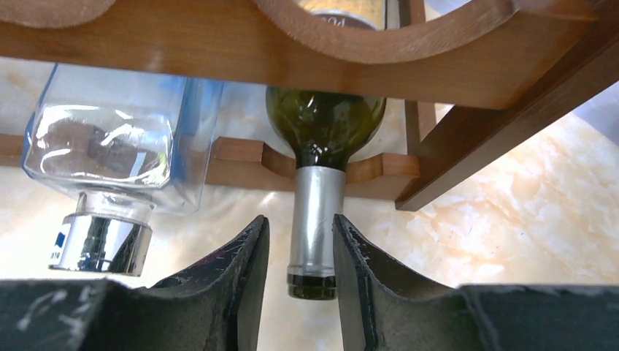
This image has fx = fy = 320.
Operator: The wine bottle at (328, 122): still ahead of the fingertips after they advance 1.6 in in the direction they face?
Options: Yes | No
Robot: Yes
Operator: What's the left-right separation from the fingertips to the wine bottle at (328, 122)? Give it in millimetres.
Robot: 14 mm right
